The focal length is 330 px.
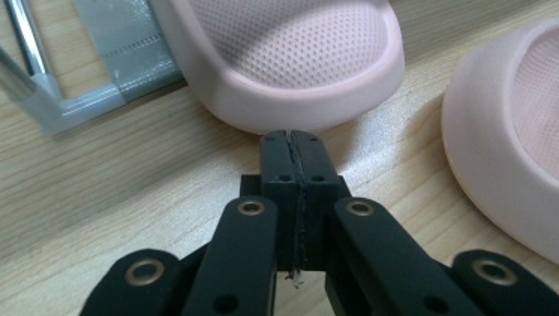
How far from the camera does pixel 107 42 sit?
0.508 ft

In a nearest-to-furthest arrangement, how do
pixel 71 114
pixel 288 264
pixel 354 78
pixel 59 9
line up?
pixel 288 264
pixel 354 78
pixel 71 114
pixel 59 9

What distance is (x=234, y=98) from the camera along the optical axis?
0.113m

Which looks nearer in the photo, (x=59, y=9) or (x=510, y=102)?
(x=510, y=102)

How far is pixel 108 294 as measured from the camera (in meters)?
0.053

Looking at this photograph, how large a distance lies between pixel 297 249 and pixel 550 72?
0.137 meters

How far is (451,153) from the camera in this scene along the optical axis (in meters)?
0.127

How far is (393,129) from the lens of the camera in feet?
0.500

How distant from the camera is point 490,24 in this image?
0.611 feet

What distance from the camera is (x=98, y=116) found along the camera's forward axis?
0.464ft

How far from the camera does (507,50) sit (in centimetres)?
12.1

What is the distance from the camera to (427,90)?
0.164 m

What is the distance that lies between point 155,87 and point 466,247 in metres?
0.150

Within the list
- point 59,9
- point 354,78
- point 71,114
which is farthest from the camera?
point 59,9

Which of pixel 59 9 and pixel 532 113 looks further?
pixel 59 9

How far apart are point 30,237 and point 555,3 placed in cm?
29.3

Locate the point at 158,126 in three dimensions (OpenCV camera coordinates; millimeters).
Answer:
(-54, -14, 143)

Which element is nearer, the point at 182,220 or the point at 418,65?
the point at 182,220

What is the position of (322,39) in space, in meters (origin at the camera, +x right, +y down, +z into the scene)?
(0.014, -0.040, 0.111)

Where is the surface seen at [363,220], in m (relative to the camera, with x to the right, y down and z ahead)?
(0.018, 0.014, 0.072)

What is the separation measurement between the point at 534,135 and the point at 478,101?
3.8 centimetres
